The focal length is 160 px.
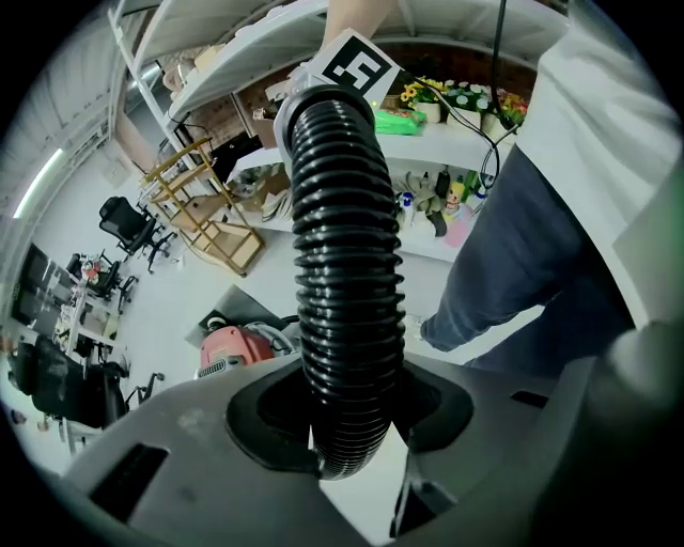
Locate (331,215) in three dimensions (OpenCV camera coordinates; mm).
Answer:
(-6, -22, 60)

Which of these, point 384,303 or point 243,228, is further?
point 243,228

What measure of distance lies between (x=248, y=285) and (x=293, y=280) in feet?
1.08

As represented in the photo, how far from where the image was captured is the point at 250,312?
505 mm

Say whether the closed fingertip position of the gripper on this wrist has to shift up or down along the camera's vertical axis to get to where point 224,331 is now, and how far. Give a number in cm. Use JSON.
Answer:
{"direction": "down", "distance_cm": 9.6}

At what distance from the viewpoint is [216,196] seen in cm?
78.6

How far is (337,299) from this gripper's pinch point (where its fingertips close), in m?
0.07

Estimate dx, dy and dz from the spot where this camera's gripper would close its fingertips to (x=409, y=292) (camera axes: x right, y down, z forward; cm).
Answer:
(30.1, 3.9, 66.0)

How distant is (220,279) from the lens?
102.8 centimetres

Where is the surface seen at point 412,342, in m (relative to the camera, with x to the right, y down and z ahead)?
(0.285, 0.304, 0.656)

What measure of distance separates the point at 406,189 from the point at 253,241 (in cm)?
103.1

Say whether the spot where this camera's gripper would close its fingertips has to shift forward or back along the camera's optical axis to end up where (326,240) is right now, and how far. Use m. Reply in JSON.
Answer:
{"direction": "back", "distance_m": 0.049}

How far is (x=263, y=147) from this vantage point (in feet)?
1.77

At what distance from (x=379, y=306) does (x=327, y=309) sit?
2.0 centimetres

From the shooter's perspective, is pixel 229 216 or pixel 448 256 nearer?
pixel 448 256

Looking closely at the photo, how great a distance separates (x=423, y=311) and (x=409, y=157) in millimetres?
631

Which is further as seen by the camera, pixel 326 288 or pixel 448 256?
pixel 448 256

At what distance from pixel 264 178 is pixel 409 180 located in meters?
0.92

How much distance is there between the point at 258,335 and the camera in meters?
0.39

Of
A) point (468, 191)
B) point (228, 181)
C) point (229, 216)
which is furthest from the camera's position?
point (229, 216)

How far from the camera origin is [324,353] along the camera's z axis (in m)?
0.06

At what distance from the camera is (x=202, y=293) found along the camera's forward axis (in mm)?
999

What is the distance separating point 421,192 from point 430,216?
0.13 meters

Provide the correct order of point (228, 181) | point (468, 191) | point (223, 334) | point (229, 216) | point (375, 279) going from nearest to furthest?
point (375, 279) → point (223, 334) → point (468, 191) → point (228, 181) → point (229, 216)

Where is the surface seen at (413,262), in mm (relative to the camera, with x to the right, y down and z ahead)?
(357, -61, 846)

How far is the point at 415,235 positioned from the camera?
708 millimetres

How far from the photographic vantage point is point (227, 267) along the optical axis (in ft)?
3.14
